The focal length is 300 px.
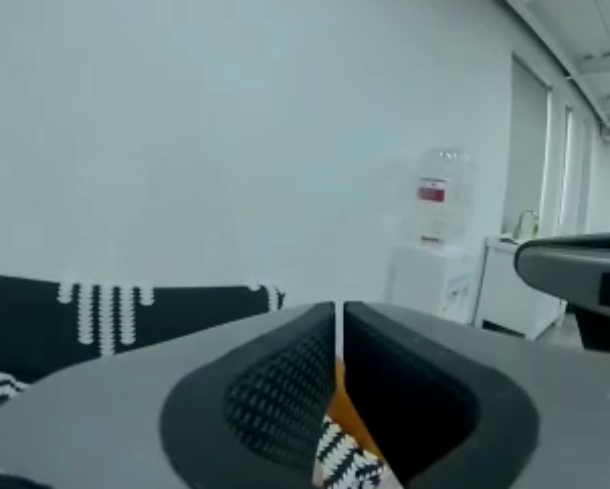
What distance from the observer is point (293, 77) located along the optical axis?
1.13m

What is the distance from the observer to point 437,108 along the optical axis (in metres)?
1.61

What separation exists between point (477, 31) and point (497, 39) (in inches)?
15.04

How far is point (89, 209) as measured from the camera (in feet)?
2.98

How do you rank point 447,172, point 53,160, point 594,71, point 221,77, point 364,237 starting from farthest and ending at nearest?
point 594,71 > point 364,237 > point 447,172 > point 221,77 > point 53,160

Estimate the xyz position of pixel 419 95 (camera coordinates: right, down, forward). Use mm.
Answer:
(648, -820, 1508)

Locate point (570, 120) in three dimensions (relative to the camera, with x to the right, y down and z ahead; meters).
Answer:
(4.050, -1.644, 3.392)

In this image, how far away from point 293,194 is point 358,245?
1.469 feet

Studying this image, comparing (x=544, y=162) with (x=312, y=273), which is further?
(x=544, y=162)

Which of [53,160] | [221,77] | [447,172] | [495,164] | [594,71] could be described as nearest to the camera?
[53,160]

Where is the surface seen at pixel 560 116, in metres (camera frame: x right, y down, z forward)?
(3.545, -1.567, 3.131)

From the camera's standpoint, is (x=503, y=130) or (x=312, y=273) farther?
(x=503, y=130)

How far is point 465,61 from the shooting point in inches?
66.31

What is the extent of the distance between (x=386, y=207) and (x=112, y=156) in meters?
1.24

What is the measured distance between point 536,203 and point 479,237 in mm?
1595

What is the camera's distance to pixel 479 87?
1828mm

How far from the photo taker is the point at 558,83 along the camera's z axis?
9.292 feet

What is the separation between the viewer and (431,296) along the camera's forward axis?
1410 mm

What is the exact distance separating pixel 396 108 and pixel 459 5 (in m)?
1.14

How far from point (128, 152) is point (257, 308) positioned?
28.70 inches

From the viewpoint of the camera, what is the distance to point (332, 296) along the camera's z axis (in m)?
1.50

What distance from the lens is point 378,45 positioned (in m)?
1.29

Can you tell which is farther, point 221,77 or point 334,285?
point 334,285
